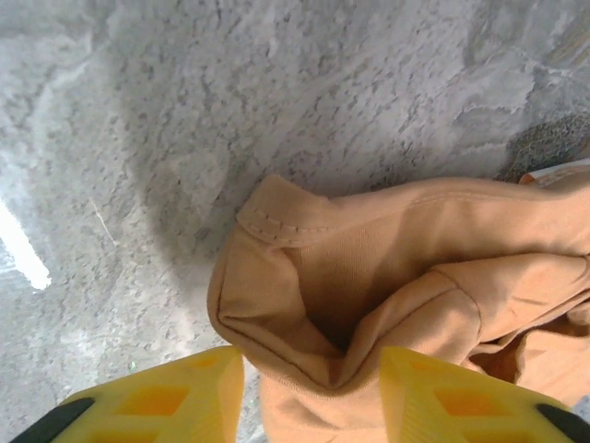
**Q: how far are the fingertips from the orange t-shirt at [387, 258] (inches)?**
around 1.5 inches

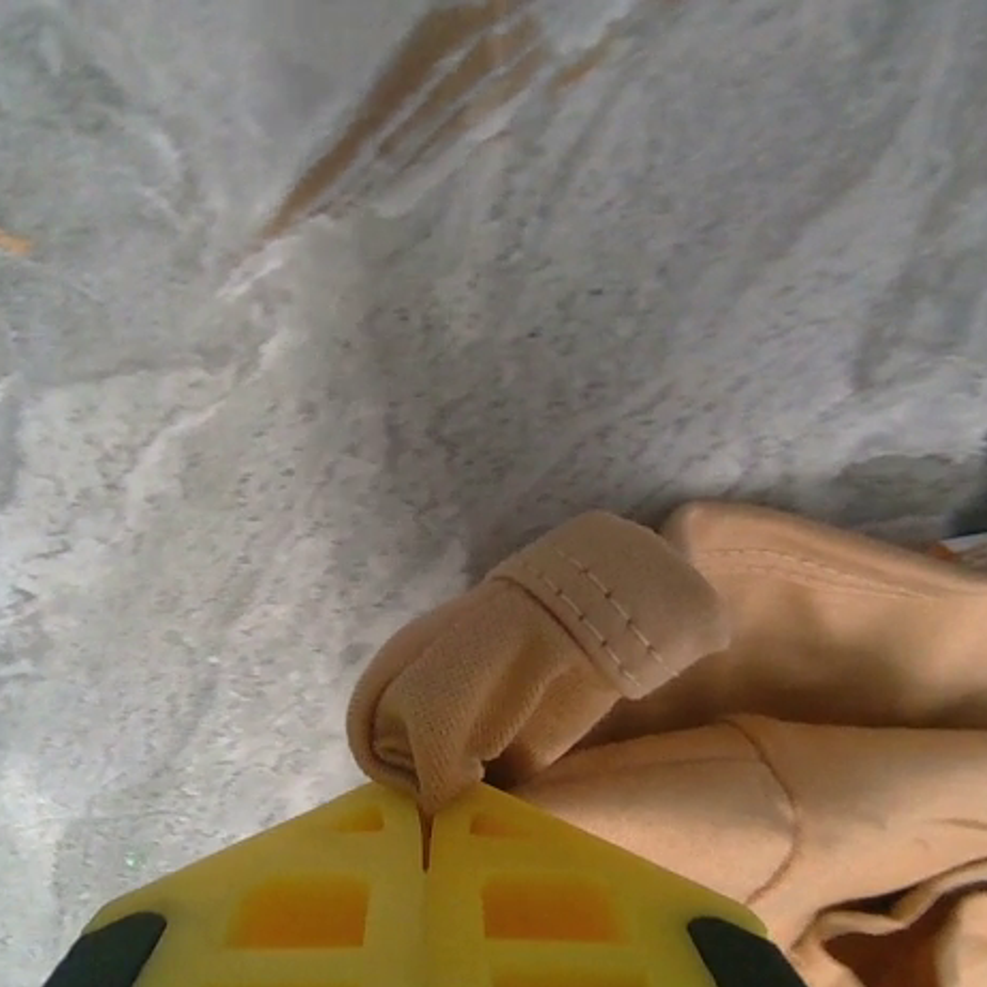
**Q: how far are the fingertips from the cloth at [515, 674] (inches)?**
around 0.8 inches

